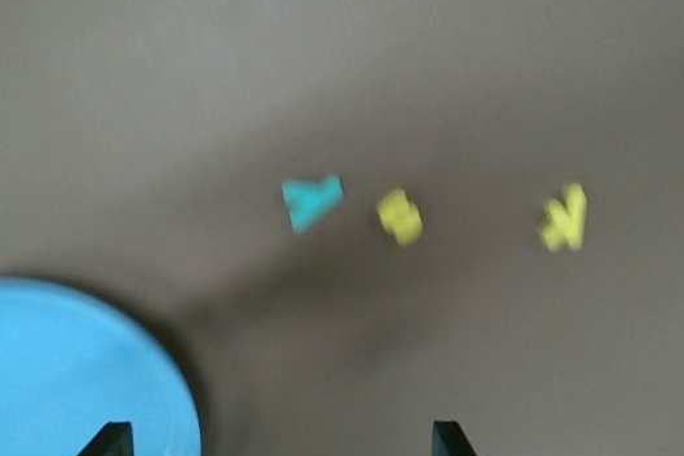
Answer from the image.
Should the end effector go left or right so it's aligned with the blue plate at (15, 369)? left
Tell me how much farther the gripper must advance to line up with the blue plate at (15, 369). [cm] Leave out the unit. 12.7
